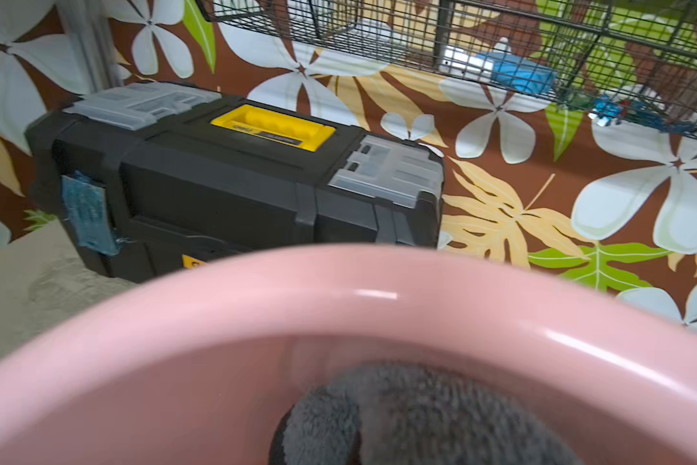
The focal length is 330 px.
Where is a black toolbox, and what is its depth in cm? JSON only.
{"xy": [181, 177], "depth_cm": 28.5}
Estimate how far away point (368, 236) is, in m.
0.273
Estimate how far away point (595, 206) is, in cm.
45.9
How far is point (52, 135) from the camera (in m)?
0.296
